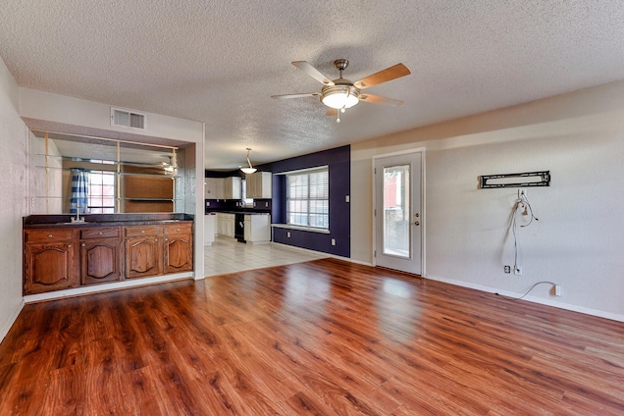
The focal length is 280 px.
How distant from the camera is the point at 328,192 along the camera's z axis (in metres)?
6.60

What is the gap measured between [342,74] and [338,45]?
513 millimetres

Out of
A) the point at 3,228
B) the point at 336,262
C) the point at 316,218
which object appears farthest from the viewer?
the point at 316,218

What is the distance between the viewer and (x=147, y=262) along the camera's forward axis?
13.4 feet

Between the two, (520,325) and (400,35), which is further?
(520,325)

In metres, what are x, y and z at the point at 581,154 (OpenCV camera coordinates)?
(2.98, -0.59, 3.12)

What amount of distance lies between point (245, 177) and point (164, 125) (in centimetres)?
517

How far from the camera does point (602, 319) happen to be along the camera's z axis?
9.59 feet

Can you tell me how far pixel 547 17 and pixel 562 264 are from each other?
2668 mm

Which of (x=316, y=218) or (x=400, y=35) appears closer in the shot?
(x=400, y=35)

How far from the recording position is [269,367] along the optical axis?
2049mm

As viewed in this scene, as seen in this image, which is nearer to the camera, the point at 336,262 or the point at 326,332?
the point at 326,332

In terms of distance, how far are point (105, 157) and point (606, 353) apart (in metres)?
6.09

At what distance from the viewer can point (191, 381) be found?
6.17 ft

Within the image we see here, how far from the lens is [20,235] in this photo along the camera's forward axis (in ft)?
10.1

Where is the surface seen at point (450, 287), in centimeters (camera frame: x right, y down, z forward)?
(198, 114, 401)

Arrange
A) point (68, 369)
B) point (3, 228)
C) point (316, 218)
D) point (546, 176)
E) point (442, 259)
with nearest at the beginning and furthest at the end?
point (68, 369)
point (3, 228)
point (546, 176)
point (442, 259)
point (316, 218)

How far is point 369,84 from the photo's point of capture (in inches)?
89.1

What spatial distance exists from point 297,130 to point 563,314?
4.24 meters

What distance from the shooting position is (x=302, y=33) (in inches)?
83.1

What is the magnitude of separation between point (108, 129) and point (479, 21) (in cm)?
419

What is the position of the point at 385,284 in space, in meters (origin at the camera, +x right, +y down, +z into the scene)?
(1.08, 1.13, 4.18)

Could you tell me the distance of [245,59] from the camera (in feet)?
8.15
